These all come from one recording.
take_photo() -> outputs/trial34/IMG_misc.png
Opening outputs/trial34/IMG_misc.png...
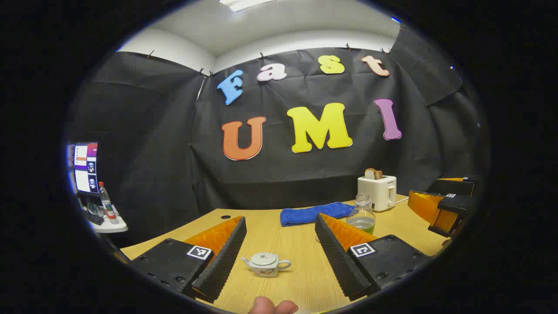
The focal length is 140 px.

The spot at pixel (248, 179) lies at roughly 78 cm from the camera.
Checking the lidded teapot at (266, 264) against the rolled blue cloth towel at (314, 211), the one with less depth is the lidded teapot.
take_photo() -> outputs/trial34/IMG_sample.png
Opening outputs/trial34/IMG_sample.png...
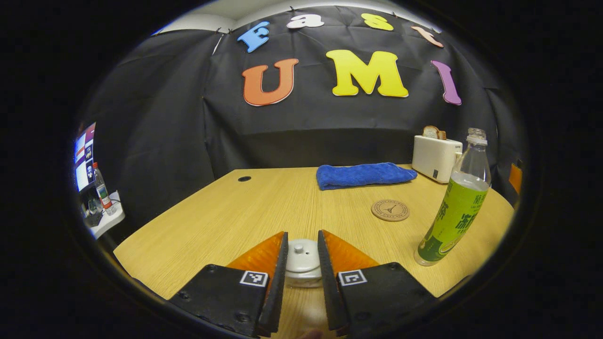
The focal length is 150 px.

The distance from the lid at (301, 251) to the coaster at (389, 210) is 24 cm.
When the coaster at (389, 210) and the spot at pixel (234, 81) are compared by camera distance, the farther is the spot at pixel (234, 81).
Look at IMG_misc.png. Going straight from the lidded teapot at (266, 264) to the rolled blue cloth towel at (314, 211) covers 42 cm.
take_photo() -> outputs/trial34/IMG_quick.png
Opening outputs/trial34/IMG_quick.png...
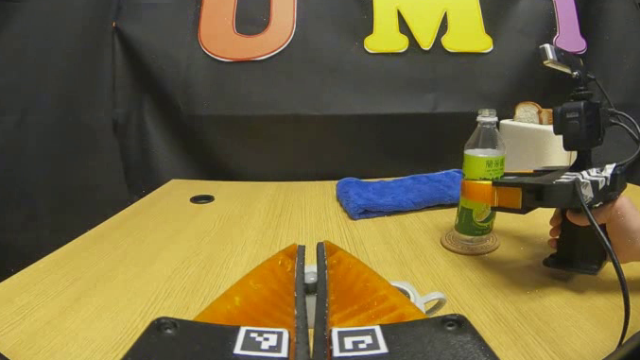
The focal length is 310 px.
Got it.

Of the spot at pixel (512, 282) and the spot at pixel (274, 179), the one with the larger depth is the spot at pixel (274, 179).
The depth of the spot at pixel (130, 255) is 36 cm.
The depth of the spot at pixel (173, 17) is 65 cm.
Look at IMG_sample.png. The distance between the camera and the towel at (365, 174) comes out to 44 cm.
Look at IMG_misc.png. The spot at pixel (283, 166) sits 75 cm from the camera.
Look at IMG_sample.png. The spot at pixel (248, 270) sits 7 cm from the camera.
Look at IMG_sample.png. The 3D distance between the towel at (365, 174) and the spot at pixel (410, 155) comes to 30 cm.
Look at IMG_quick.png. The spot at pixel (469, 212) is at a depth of 36 cm.
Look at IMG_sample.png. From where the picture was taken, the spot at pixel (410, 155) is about 52 cm away.
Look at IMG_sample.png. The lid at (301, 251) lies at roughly 12 cm from the camera.
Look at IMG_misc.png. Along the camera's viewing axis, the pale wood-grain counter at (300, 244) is 34 cm out.
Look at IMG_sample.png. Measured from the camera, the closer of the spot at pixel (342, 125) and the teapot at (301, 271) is the teapot at (301, 271).
